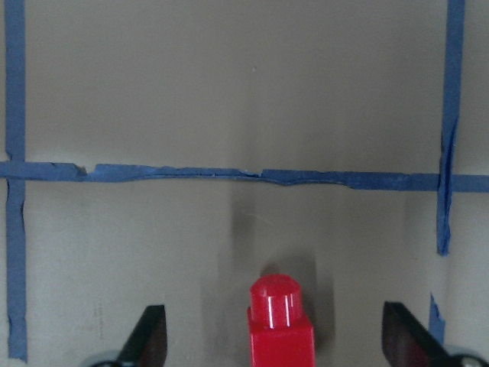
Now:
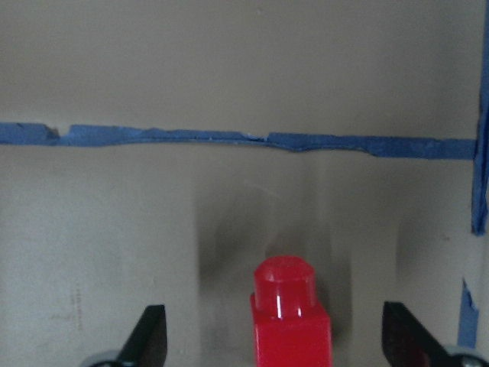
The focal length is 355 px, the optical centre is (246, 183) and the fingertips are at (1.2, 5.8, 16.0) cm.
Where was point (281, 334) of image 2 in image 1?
[272, 341]
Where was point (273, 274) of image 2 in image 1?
[266, 290]
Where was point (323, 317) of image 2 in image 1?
[308, 327]
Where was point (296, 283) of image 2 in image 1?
[285, 297]
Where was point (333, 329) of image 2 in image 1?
[317, 337]
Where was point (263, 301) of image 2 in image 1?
[258, 313]
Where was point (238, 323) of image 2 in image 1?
[237, 332]
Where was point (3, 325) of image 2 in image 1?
[35, 335]
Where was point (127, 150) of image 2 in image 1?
[144, 185]
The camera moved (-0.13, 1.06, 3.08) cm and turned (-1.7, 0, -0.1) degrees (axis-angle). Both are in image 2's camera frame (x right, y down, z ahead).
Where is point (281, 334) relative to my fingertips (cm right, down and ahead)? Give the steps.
Same point in image 1: (272, 341)
Lens distortion: small, but the point shifts too little to triangulate reliably
Depth by eye: about 14.5 cm
Right of the camera = (x - centre x) * depth / focal length = (281 - 246) * 14.5 / 355 = 1.4 cm
Down from the camera = (y - centre y) * depth / focal length = (334 - 183) * 14.5 / 355 = 6.2 cm
Offset = (right, down, depth) - fingertips = (1.4, 6.2, 14.5) - (1.2, 5.8, 16.0) = (0.2, 0.4, -1.5) cm
Is that point where the fingertips would close? yes
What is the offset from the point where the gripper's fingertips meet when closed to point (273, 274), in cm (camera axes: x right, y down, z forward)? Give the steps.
Same point in image 1: (266, 290)
Lens distortion: small
Corrected for the turn = (266, 290) rotated by (1.7, 0, 0.1) degrees = (266, 279)
Shift in x = 266 - 273 = -7 px, too small to triangulate
Depth by eye: about 15.3 cm
Right of the camera = (x - centre x) * depth / focal length = (273 - 246) * 15.3 / 355 = 1.2 cm
Down from the camera = (y - centre y) * depth / focal length = (274 - 183) * 15.3 / 355 = 3.9 cm
Offset = (right, down, depth) - fingertips = (1.2, 3.9, 15.3) - (1.2, 5.8, 16.0) = (0.0, -1.9, -0.7) cm
Is that point where the fingertips would close? no
